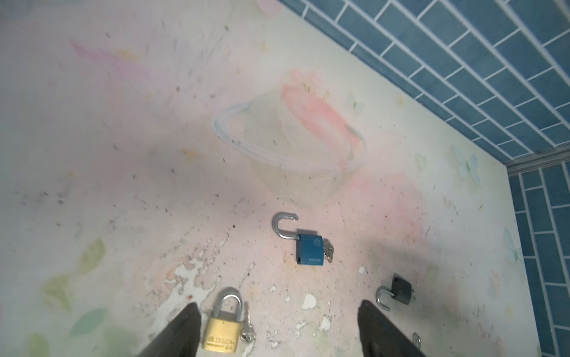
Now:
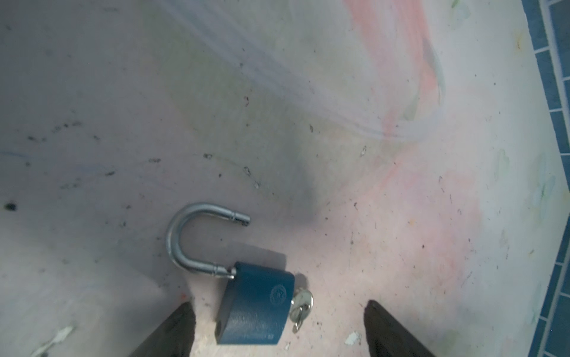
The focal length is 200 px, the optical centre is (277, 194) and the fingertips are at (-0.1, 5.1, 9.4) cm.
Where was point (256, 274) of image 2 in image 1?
[306, 235]
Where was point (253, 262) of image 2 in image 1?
[304, 233]
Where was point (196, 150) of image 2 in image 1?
[274, 197]
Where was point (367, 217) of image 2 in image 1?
[347, 207]
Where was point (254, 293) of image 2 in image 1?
[307, 242]
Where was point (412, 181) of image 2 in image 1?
[364, 185]
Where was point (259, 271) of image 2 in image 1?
[307, 234]
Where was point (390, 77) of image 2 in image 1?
[335, 146]
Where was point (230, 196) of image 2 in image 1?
[288, 210]
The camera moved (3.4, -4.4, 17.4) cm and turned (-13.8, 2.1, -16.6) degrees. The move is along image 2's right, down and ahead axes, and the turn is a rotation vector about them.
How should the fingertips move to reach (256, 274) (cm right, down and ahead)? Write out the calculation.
Match in image 1: (306, 235)
Lens distortion: small
Corrected for the turn = (306, 235) rotated by (13.8, -2.1, 16.6) degrees = (292, 192)
Parallax in y = 192 − 274 = -82 px
Pixels from centre = 192 − 194 = -2 px
Depth = (focal length × move down − pixels from centre × move ahead) ÷ parallax = (200 × (-4.4) − (-2) × 17.4) ÷ (-82) = (-880 − (-34.8)) ÷ (-82) = -845.2 ÷ (-82) = 10.3 cm
Right of the camera ≈ -1.1 cm
Down from the camera ≈ 3.8 cm
Offset = (right, down, depth) − fingertips = (-1.1, 3.8, 10.3) − (-0.1, 5.1, 9.4) = (-1.0, -1.3, 0.9) cm
Would closing now pinch that exact spot? maybe
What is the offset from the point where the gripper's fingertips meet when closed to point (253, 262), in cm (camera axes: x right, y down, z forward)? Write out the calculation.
Match in image 1: (304, 233)
Lens distortion: small
Corrected for the turn = (304, 233) rotated by (13.8, -2.1, 16.6) degrees = (291, 190)
Parallax in y = 190 − 262 = -72 px
Pixels from centre = 190 − 194 = -4 px
Depth = (focal length × move down − pixels from centre × move ahead) ÷ parallax = (200 × (-4.4) − (-4) × 17.4) ÷ (-72) = (-880 − (-69.6)) ÷ (-72) = -810.4 ÷ (-72) = 11.3 cm
Right of the camera ≈ -1.3 cm
Down from the camera ≈ 3.5 cm
Offset = (right, down, depth) − fingertips = (-1.3, 3.5, 11.3) − (-0.1, 5.1, 9.4) = (-1.2, -1.6, 1.9) cm
Would closing now pinch that exact spot? no
